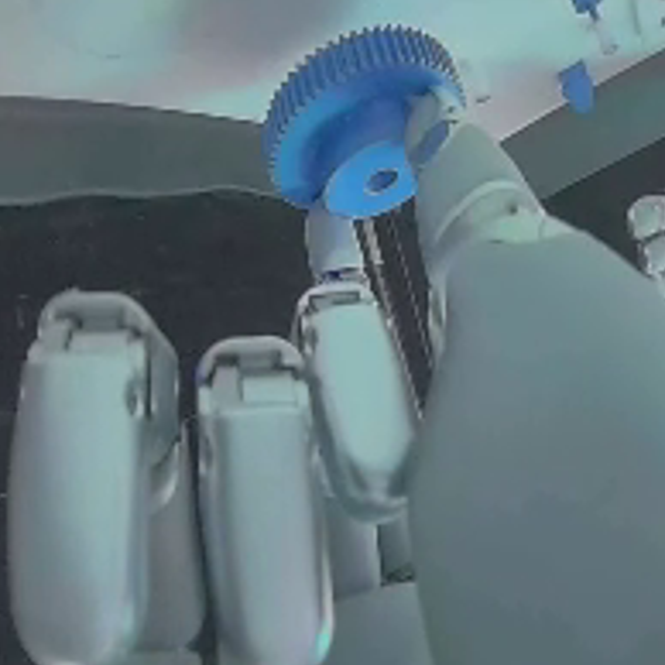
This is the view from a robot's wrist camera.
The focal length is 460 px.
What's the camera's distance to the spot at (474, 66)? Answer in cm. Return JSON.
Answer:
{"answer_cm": 22.0}
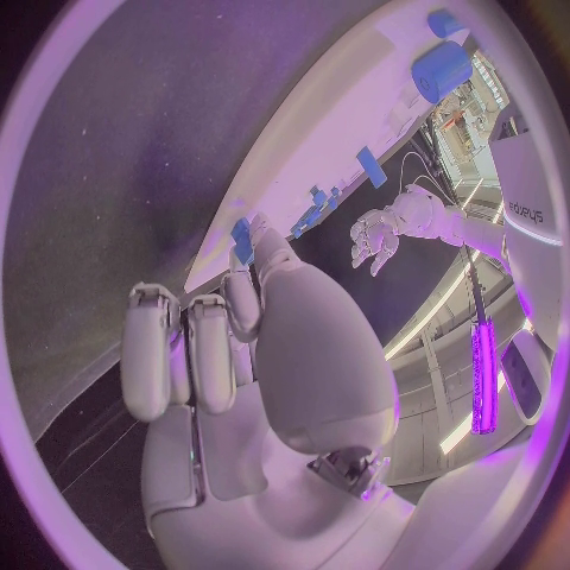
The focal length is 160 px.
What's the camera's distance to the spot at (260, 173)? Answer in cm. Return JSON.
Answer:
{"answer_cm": 7.9}
